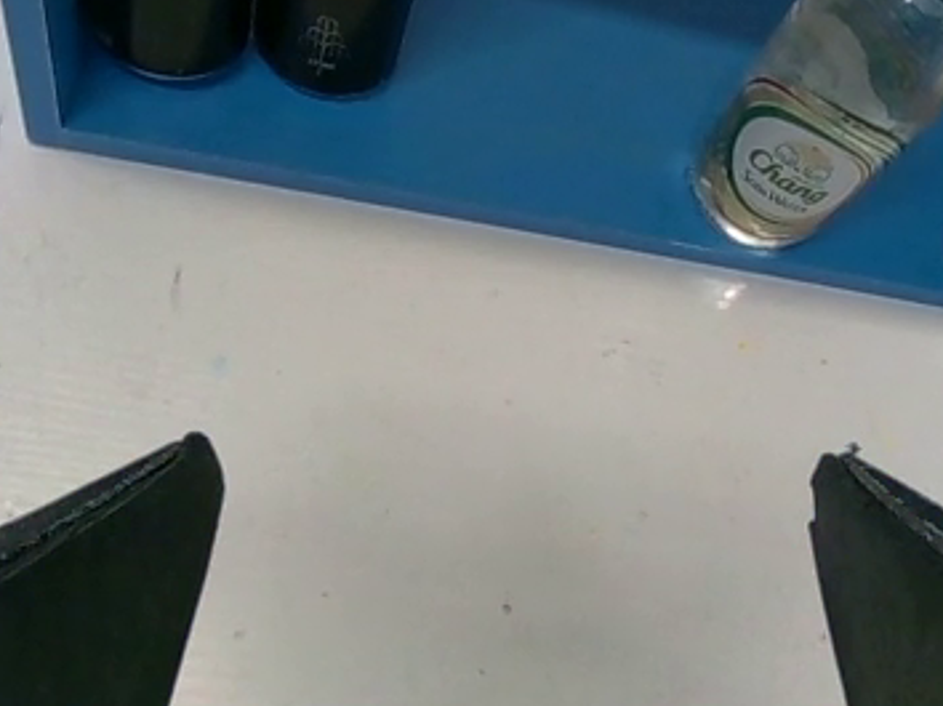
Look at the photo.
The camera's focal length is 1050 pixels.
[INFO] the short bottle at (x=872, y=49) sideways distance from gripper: 11 cm to the right
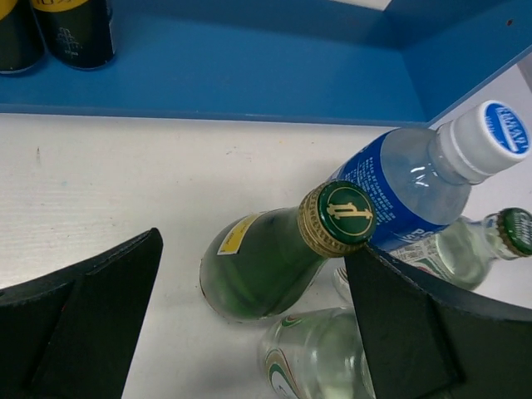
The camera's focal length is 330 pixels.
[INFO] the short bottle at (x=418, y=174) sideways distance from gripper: 8 cm to the right
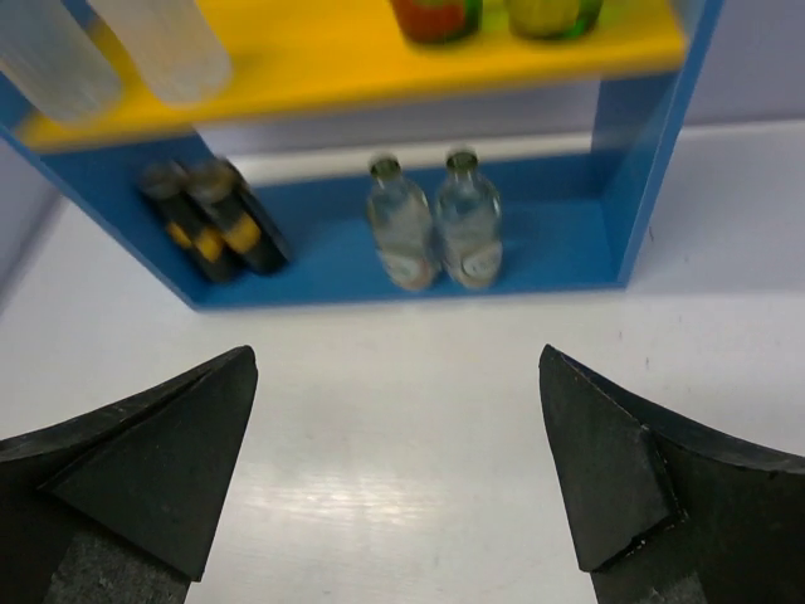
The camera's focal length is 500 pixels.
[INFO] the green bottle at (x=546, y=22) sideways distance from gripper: 9 cm to the right
